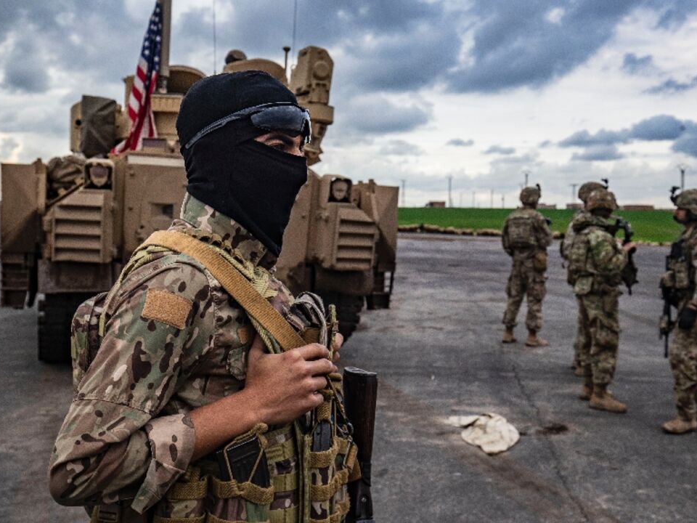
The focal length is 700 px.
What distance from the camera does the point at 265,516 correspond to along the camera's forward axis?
1.54m

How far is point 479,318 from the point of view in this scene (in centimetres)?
1079

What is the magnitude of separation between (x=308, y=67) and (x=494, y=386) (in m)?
4.64

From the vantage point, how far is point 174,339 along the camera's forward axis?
1.39 meters

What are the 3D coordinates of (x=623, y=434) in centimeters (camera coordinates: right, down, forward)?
(216, 136, 538)

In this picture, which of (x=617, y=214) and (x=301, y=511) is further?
(x=617, y=214)

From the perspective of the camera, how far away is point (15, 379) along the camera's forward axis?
22.2 feet

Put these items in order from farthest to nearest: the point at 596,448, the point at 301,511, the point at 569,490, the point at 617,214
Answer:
the point at 617,214, the point at 596,448, the point at 569,490, the point at 301,511

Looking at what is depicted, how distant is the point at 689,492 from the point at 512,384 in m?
2.59

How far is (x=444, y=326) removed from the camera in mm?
10008

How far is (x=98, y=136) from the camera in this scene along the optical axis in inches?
379

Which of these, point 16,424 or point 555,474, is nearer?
point 555,474

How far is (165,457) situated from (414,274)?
1579 centimetres

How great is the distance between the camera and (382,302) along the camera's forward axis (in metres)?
8.57

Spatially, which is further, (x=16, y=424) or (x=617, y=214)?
(x=617, y=214)

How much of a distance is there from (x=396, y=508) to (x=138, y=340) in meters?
3.01

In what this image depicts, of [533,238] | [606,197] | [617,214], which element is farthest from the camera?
[617,214]

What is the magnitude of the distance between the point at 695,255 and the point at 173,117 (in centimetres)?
617

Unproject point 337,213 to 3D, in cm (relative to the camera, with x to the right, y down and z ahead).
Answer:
(-11, -49, 713)

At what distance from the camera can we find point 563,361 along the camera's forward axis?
26.0ft

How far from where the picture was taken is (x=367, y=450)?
76.2 inches

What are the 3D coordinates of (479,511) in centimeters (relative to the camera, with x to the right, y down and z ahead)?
(75, 143, 396)

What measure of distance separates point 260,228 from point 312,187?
5633 millimetres
